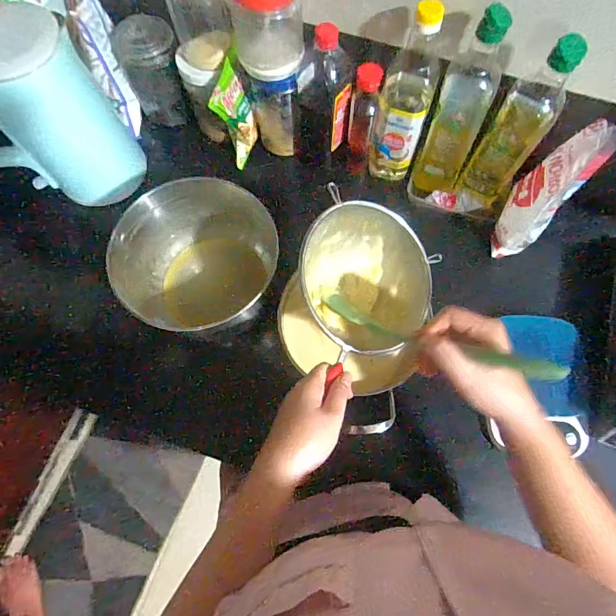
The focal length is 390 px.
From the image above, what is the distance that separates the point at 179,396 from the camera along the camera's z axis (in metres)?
0.658

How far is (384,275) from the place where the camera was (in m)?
0.511

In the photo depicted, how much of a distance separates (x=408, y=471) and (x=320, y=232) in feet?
1.000

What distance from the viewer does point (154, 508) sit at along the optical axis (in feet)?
4.119

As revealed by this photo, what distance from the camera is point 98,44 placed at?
603mm

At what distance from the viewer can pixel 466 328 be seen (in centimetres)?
35.0

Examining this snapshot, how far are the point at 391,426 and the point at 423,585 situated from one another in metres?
0.250

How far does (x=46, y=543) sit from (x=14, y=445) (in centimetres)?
32.9

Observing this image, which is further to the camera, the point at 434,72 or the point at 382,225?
the point at 434,72

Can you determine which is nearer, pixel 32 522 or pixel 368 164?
pixel 368 164

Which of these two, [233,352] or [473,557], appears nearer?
[473,557]

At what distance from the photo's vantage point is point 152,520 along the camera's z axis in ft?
4.085

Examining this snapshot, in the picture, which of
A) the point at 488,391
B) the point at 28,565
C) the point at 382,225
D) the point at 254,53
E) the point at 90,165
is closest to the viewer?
the point at 488,391

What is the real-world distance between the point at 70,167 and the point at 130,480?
1.004m

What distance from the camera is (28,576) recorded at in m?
1.220

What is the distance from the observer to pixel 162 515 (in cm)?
125.2

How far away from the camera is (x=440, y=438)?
47.2 centimetres

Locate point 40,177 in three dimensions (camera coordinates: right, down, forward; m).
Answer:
(-0.436, -0.215, 0.651)

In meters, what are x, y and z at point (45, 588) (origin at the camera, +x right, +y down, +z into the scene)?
(-0.776, 0.831, 1.242)

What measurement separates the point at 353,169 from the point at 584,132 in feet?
1.166

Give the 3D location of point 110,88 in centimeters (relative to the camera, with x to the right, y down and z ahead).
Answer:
(-33.3, -37.4, 66.3)

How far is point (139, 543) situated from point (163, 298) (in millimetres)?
971

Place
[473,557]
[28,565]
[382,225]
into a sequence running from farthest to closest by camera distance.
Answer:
[28,565] → [382,225] → [473,557]
